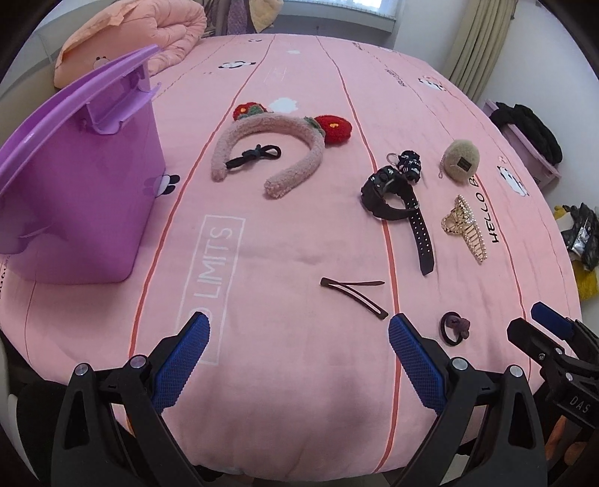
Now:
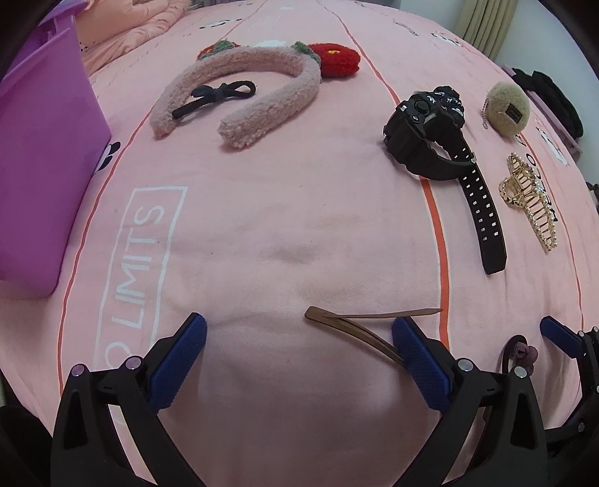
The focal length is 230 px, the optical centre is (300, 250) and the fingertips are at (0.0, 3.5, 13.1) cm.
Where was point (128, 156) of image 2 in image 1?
[192, 189]
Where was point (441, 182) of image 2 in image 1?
[395, 221]
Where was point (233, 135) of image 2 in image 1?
[273, 190]
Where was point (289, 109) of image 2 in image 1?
[305, 174]
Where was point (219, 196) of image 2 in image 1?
[266, 226]
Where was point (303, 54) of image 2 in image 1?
[313, 128]
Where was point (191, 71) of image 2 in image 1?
[234, 129]
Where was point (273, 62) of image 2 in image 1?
[291, 128]
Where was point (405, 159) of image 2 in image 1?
[372, 208]
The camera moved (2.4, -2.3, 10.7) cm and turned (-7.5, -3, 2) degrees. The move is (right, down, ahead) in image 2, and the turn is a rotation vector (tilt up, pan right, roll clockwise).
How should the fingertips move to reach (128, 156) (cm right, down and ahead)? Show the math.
Match in image 1: (192, 189)
Lens distortion: too large to triangulate
Depth by eye ≈ 14.7 cm
Right of the camera ≈ -15.0 cm
Down from the camera ≈ -8.3 cm
From the fingertips = (right, down, depth) - fingertips = (-15.0, -8.3, 14.7) - (0.0, 3.5, 13.1) = (-15.0, -11.8, 1.6) cm
Between the fingers? no
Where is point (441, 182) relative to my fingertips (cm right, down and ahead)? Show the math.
Match in image 1: (395, 221)
Lens distortion: too large to triangulate
Depth by eye ≈ 13.8 cm
Right of the camera ≈ 10.2 cm
Down from the camera ≈ -4.9 cm
From the fingertips = (right, down, depth) - fingertips = (10.2, -4.9, 13.8) - (0.0, 3.5, 13.1) = (10.2, -8.4, 0.7) cm
Between the fingers? no
